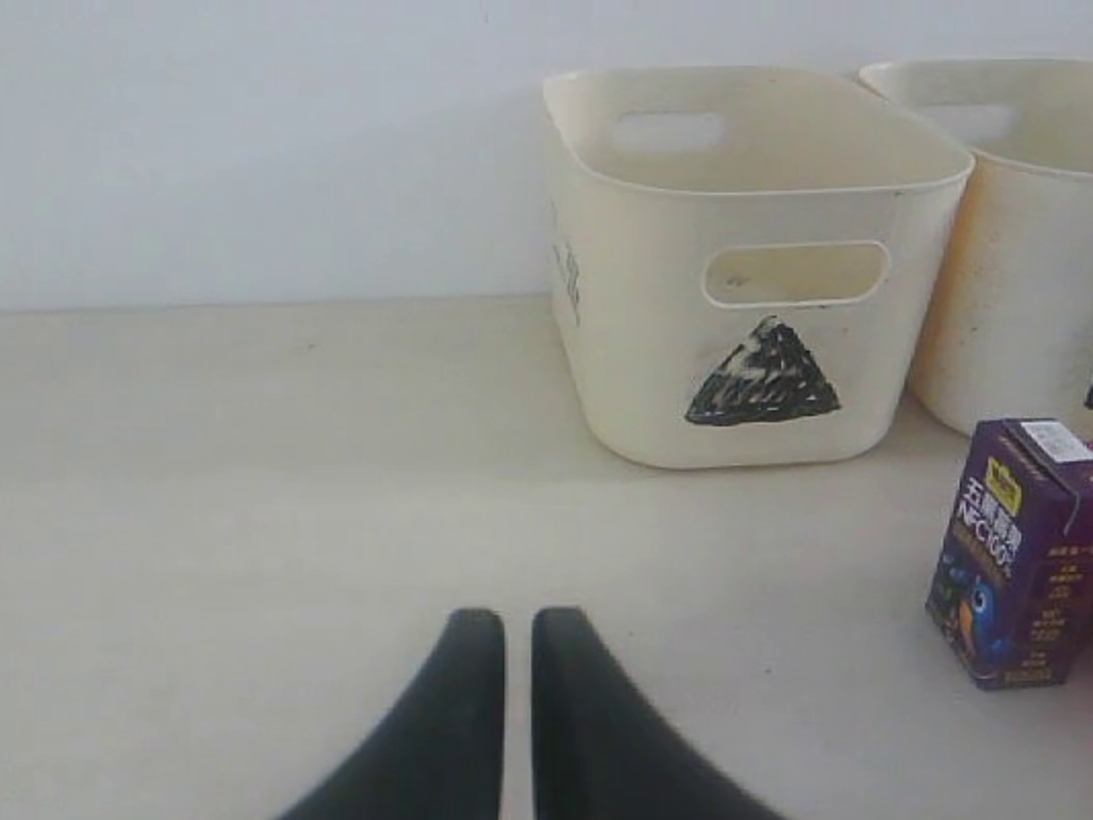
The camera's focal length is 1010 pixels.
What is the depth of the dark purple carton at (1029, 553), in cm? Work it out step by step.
True span: about 9.9 cm
Edge pixels: (990, 688), (1066, 426)
Span in pixels = sqrt((1066 - 990)^2 + (688 - 426)^2) = 273 px
Distance from the camera = focal length * true span / span in pixels = 1010 * 9.9 / 273 = 36.6 cm
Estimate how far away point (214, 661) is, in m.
0.394
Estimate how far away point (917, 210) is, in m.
0.427
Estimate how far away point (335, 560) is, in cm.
44.6
